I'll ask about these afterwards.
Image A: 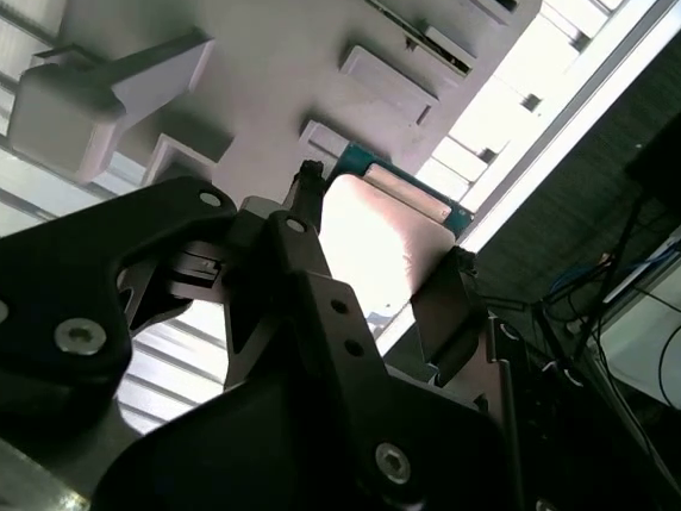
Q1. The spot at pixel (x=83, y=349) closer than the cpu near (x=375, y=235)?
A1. Yes.

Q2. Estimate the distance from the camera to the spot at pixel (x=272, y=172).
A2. 12.0 inches.

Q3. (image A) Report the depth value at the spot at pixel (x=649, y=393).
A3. 54.5 inches.

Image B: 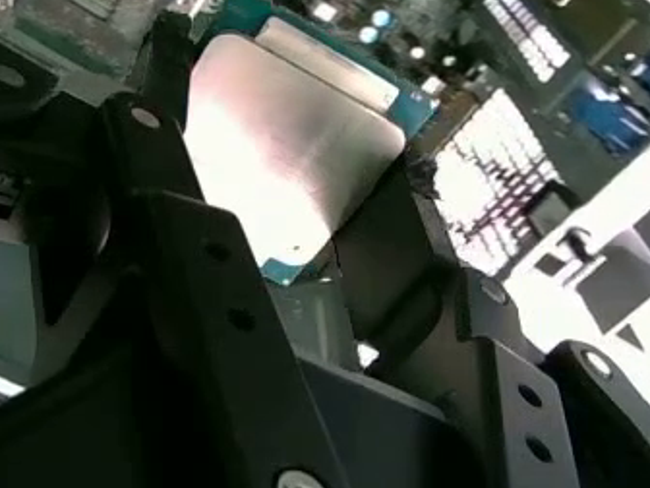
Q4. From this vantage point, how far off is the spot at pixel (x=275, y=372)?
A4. 2.9 inches.

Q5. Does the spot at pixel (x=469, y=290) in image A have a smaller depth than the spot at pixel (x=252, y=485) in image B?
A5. No.

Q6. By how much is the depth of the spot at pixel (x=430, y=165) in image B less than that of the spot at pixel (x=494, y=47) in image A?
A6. 4.2 inches.

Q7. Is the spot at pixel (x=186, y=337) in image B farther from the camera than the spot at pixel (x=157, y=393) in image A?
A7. No.

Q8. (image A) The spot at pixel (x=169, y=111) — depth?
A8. 11.3 inches.

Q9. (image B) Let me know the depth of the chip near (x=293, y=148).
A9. 5.8 inches.

